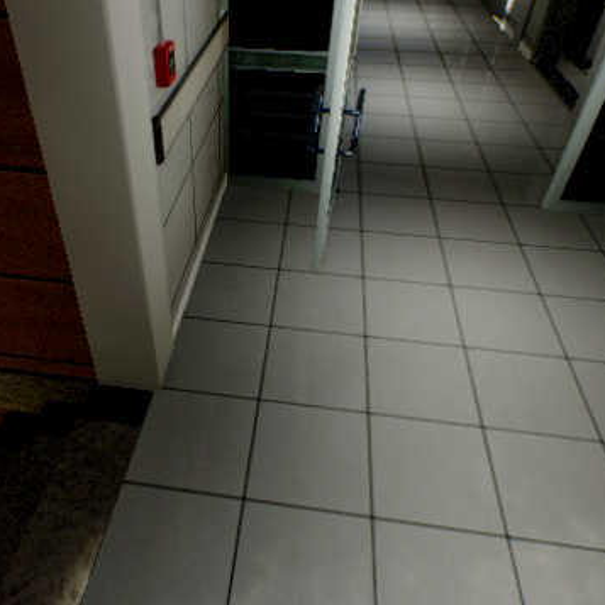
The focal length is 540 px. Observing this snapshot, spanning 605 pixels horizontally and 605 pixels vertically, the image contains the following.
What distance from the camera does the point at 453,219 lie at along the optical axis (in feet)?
12.7

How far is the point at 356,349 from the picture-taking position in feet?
9.28

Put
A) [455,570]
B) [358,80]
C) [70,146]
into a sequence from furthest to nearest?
[358,80] > [455,570] > [70,146]

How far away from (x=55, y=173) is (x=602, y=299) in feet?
9.84

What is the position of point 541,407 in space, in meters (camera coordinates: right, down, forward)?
(1.08, 0.48, 2.66)

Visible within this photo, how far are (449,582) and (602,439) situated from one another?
1031 mm

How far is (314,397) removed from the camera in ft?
8.43

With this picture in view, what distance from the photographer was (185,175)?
8.93 feet

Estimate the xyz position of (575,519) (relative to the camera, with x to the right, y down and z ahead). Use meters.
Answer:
(1.03, 0.84, 2.25)

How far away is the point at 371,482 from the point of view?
227cm

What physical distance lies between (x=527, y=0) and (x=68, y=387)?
6946 millimetres

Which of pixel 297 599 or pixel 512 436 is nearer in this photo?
pixel 297 599

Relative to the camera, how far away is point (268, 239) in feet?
11.5

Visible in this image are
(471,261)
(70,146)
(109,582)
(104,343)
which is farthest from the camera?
(471,261)

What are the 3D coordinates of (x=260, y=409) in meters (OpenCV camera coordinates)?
(-0.21, 0.49, 2.49)

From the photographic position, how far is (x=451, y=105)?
17.8 feet

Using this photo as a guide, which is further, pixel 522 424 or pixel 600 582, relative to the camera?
pixel 522 424

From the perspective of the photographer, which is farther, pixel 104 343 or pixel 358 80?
pixel 358 80

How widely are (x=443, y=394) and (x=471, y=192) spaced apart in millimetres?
2030

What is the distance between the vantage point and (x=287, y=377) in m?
2.65

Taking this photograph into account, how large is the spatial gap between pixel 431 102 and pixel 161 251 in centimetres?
408

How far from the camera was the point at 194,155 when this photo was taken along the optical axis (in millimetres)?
2871

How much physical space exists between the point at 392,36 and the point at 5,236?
256 inches
